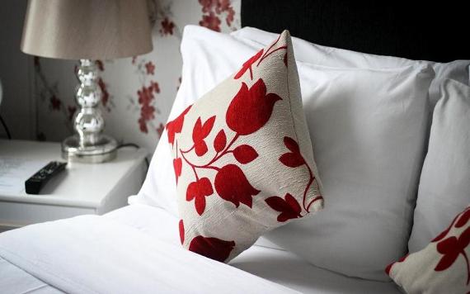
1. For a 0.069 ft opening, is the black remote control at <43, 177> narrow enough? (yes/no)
No.
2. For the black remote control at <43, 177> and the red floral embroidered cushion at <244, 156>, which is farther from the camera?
black remote control
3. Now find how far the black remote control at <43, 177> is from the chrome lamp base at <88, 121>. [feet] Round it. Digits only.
1
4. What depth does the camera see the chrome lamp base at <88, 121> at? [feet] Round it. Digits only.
8
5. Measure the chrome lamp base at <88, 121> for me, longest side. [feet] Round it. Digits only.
1
